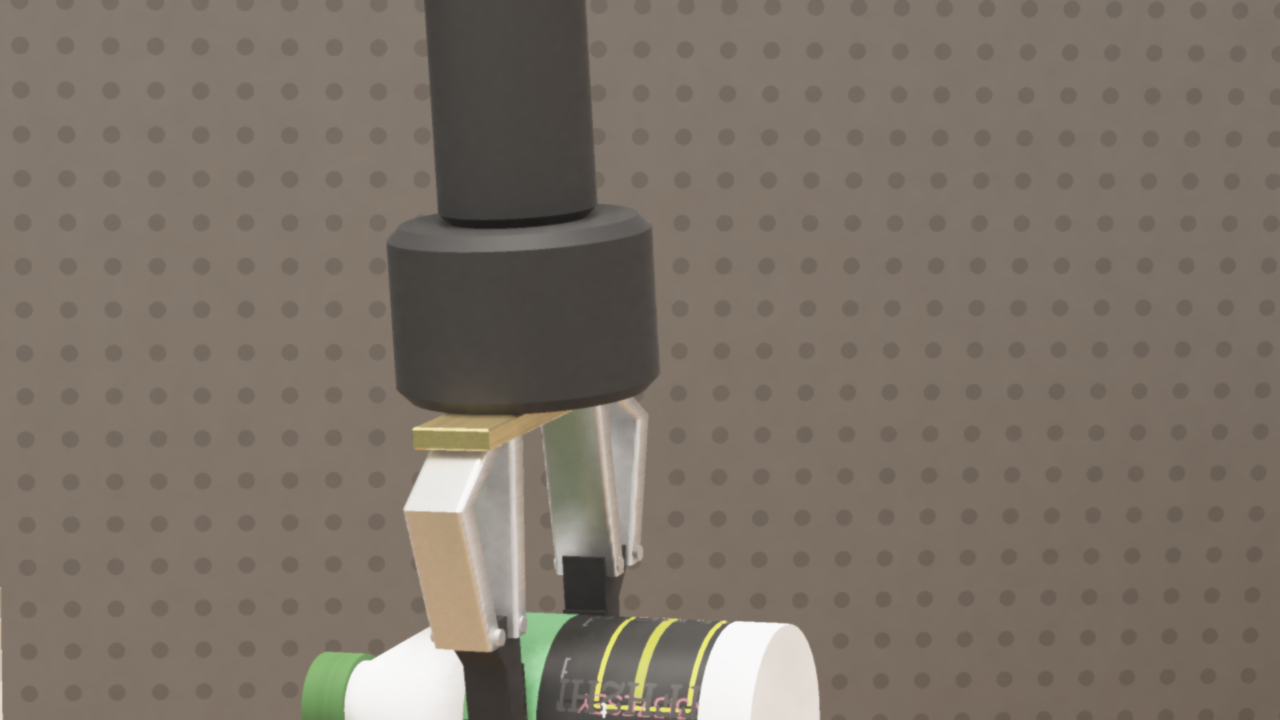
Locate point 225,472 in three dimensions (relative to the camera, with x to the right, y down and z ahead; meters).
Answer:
(-0.421, 0.114, 3.511)

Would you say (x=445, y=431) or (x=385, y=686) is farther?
(x=385, y=686)

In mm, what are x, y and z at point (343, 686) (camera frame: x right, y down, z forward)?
(-86, 94, 999)

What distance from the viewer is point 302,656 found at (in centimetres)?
355.5

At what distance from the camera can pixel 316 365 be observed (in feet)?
11.492

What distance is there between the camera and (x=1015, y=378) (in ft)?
11.781

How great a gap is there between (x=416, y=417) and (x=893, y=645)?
21.98 inches

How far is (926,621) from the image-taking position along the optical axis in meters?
3.627

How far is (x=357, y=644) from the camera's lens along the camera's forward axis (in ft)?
11.678

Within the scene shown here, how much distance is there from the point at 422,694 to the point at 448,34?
0.609 ft

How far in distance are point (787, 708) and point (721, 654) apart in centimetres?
2.9

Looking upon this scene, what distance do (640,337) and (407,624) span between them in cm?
263.5

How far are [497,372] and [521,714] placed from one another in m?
0.097

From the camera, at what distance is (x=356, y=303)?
3.496 meters

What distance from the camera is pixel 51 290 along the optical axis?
3.458 meters

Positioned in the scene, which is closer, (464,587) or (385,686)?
(464,587)

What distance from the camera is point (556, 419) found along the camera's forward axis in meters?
1.002

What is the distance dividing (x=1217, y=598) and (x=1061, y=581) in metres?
0.171

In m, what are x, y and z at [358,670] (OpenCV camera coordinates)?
(-0.082, 0.090, 1.004)

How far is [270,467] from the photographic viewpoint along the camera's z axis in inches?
138.42
